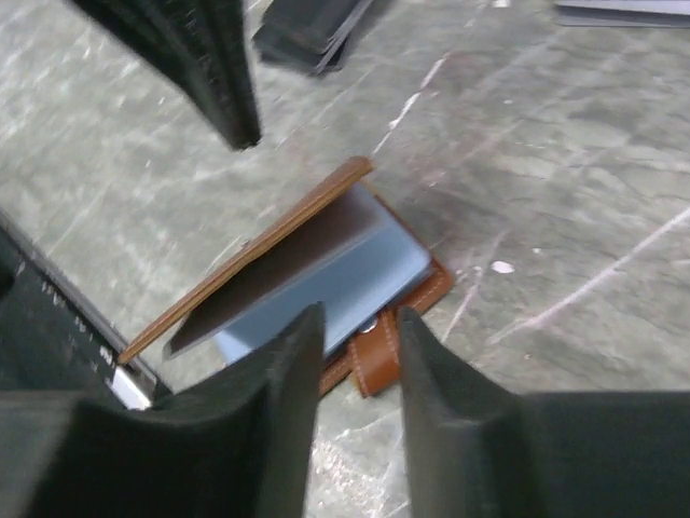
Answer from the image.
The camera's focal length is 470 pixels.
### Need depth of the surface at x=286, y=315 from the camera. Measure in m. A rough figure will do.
0.20 m

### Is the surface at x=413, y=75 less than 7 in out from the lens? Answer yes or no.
no

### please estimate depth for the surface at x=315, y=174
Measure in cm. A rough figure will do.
24 cm

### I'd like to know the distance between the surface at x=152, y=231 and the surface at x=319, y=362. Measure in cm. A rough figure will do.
18 cm

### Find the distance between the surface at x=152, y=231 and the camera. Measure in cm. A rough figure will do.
27 cm

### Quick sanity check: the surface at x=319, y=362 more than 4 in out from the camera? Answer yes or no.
yes

